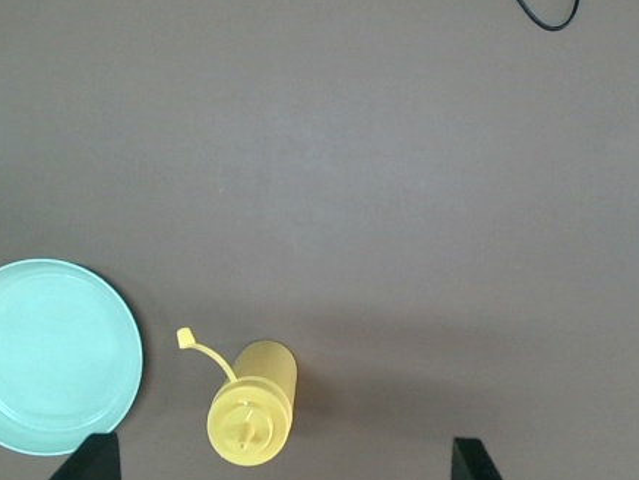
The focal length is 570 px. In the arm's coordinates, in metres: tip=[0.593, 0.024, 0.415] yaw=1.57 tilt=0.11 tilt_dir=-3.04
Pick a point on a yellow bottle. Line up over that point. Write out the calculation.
Yellow bottle: pixel (252, 410)
Where the gripper would land: (319, 299)
Offset right in the image ≈ -0.046 m
Offset up in the image ≈ -0.063 m
Image right, in the arm's axes = (cos(yaw), sin(yaw)) = (cos(1.57), sin(1.57)) = (0.001, 1.000)
Image up, in the arm's axes = (-sin(yaw), cos(yaw)) = (-1.000, 0.001)
Move = offset right × image right + offset up × image up = -0.046 × (0.001, 1.000) + (-0.063) × (-1.000, 0.001) = (0.063, -0.046) m
Goal = tip + move = (0.593, 0.024) + (0.063, -0.046) = (0.656, -0.022) m
Distance to move = √(0.063² + (-0.046)²) = 0.078 m
Lined up to begin with (within 0.02 m)? 0.078 ≥ 0.02, so no
